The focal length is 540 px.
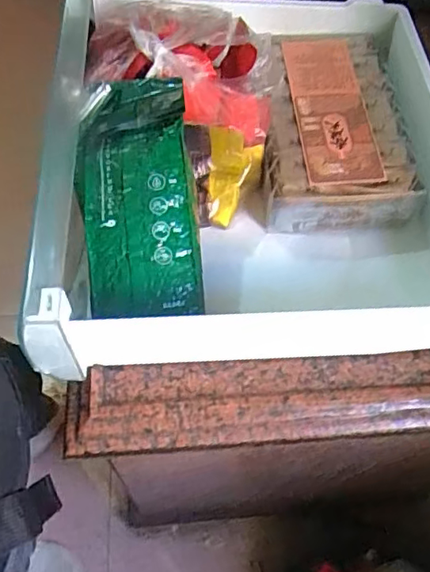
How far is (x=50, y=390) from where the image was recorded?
1158 mm

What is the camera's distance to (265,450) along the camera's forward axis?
3.808 ft

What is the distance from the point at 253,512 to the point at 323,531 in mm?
144

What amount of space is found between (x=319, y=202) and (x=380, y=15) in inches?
9.91

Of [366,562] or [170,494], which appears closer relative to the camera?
[366,562]

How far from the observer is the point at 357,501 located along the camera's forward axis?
3.610 ft

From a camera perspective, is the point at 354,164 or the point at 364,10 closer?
the point at 354,164

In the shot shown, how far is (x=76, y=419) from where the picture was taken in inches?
17.61

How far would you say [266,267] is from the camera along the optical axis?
1.669 ft

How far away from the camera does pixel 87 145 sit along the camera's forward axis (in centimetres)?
44.4

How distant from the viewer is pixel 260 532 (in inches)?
44.54

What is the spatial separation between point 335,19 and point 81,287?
15.60 inches

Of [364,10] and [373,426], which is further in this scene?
[364,10]

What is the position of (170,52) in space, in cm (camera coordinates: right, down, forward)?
(-4.0, -21.0, 47.8)

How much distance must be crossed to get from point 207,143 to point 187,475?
86.9cm

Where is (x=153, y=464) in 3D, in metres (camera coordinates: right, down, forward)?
(-0.127, 0.367, 1.167)

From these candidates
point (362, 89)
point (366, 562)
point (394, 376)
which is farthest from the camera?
point (366, 562)

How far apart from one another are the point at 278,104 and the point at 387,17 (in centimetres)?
18.0

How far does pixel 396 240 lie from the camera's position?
0.519 m

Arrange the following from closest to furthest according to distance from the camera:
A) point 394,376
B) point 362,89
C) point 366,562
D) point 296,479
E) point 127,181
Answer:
point 127,181
point 394,376
point 362,89
point 366,562
point 296,479

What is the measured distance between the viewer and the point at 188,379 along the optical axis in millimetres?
459

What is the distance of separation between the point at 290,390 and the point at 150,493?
0.804m

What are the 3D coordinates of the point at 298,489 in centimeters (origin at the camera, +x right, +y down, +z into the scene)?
(17.3, 41.5, 114.3)
